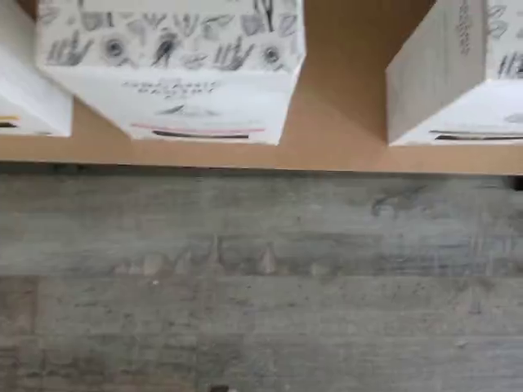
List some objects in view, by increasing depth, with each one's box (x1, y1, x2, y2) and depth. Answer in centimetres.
1. white patterned box: [38, 0, 306, 145], 22.6 cm
2. white patterned box: [387, 0, 523, 145], 25.9 cm
3. white patterned box: [0, 0, 73, 136], 33.0 cm

